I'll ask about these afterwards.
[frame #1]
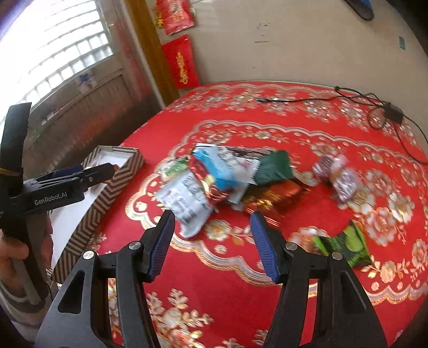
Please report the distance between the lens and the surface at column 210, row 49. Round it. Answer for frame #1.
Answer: 52 centimetres
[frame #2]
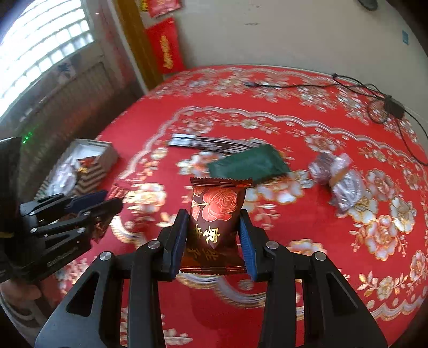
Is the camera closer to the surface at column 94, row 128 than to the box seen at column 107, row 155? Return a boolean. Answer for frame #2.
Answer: false
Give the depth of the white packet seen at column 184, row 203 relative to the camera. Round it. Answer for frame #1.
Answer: 20 centimetres
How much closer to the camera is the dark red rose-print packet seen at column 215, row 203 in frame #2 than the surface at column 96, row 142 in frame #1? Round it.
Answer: 42 centimetres
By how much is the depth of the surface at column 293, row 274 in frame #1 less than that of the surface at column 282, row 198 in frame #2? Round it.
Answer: 11 centimetres
